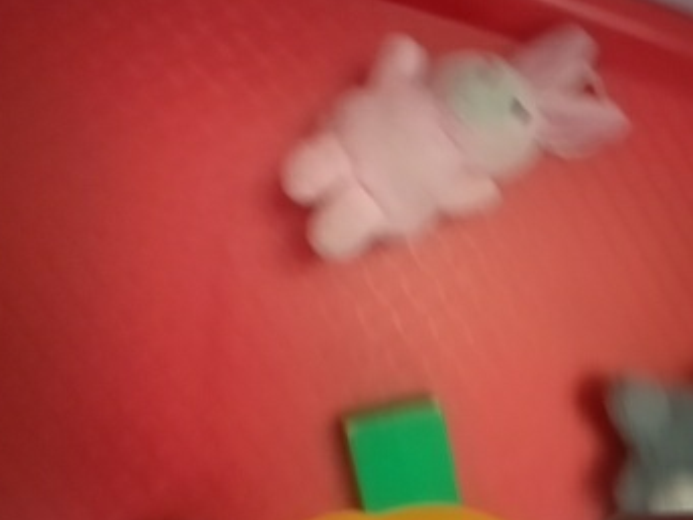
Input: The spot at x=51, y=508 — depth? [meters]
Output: About 0.192 meters
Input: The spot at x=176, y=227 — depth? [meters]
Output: About 0.194 meters
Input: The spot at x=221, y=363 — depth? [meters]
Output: About 0.195 meters
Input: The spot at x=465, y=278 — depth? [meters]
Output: About 0.202 meters
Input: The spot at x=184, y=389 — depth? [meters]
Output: About 0.195 meters
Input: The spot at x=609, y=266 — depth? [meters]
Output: About 0.206 meters
